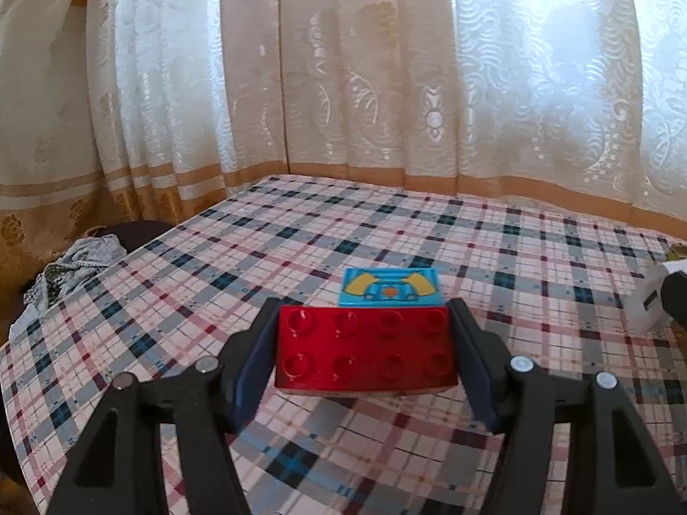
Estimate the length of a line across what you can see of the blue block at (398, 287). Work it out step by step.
True size ≈ 6.1 cm
Edge pixels: (342, 287), (439, 287)
Size in pixels = 439 - 342 = 97 px
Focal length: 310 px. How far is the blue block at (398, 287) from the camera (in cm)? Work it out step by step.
Distance from the camera = focal length · true size / size in pixels = 310 · 6.1 / 97 = 19.5 cm
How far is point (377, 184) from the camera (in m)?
0.502
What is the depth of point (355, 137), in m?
0.484
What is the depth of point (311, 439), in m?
0.144
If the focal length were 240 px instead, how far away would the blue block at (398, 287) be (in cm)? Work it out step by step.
Distance from the camera = focal length · true size / size in pixels = 240 · 6.1 / 97 = 15.1 cm
